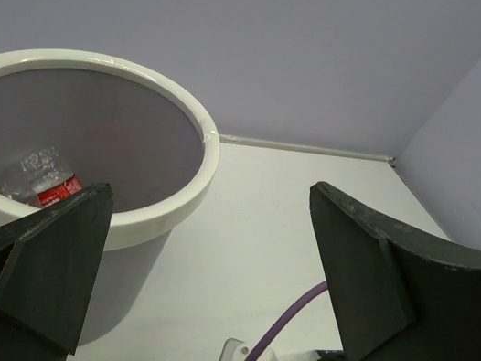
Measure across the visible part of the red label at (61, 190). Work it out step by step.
Actual size ≈ 5.0 cm
Edges: (40, 202), (79, 182)
Size in pixels = √((79 − 40)² + (202 − 182)²) = 44 px
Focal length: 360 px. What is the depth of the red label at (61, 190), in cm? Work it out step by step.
Depth = focal length × actual size / size in pixels = 360 × 5.0 / 44 = 40.9 cm
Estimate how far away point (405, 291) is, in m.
0.072
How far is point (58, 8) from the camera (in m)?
0.618
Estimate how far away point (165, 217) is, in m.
0.276
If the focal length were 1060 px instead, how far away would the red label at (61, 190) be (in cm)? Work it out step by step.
Depth = focal length × actual size / size in pixels = 1060 × 5.0 / 44 = 120.5 cm
